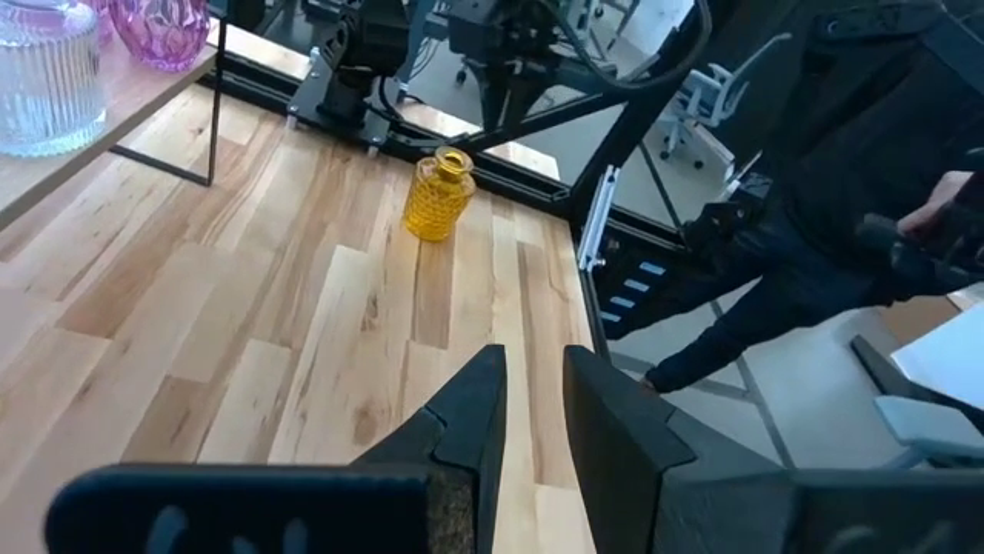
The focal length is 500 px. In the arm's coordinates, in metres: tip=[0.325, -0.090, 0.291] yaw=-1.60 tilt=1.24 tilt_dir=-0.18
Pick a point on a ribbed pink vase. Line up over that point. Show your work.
Ribbed pink vase: pixel (162, 25)
Where the gripper would land: below the picture
Error right in the picture ≈ -0.223 m
Error up in the picture ≈ 0.309 m
Picture right, in the arm's axes = (cos(yaw), sin(yaw)) = (cos(-1.60), sin(-1.60)) = (-0.029, -1.000)
Picture up, in the arm's axes = (-sin(yaw), cos(yaw)) = (1.000, -0.029)
Move = error right · picture right + error up · picture up = -0.223 · (-0.029, -1.000) + 0.309 · (1.000, -0.029) = (0.315, 0.214) m
Target = tip + move = (0.325, -0.090) + (0.315, 0.214) = (0.640, 0.124) m
Length of the move = √(0.315² + 0.214²) = 0.381 m
Lined up before the move (within 0.02 m)? 0.381 ≥ 0.02, so no
